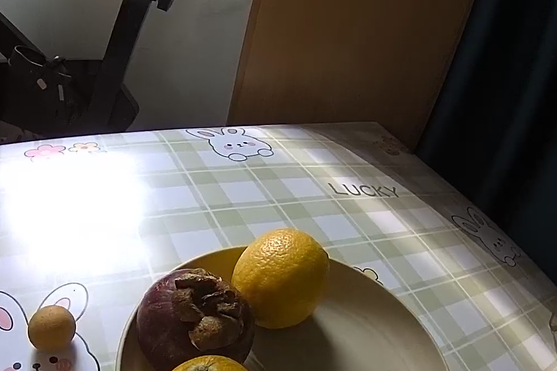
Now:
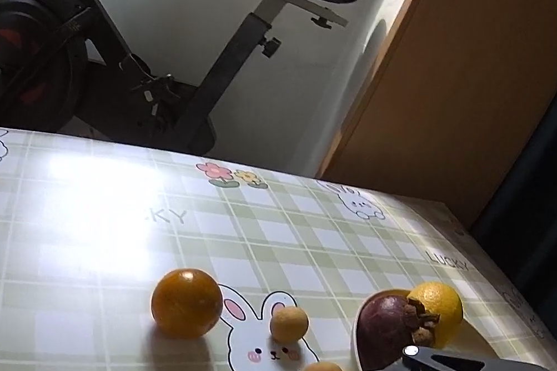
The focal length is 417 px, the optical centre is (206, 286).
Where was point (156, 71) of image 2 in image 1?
[73, 55]
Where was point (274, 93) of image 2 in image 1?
[198, 47]
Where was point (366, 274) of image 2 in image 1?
[216, 231]
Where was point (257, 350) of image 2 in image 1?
[18, 364]
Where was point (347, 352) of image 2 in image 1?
hidden
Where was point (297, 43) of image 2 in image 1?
out of view
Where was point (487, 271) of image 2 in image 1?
[429, 193]
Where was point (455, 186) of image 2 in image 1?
[385, 100]
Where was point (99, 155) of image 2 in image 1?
out of view
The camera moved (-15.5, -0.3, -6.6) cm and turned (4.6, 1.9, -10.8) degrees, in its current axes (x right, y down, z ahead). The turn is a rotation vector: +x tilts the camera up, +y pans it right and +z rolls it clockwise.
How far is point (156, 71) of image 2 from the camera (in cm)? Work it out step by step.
In image 1: (73, 55)
Lens distortion: too large to triangulate
Depth ≈ 121.3 cm
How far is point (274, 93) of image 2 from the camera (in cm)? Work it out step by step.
In image 1: (198, 47)
Lens distortion: too large to triangulate
Depth ≈ 124.4 cm
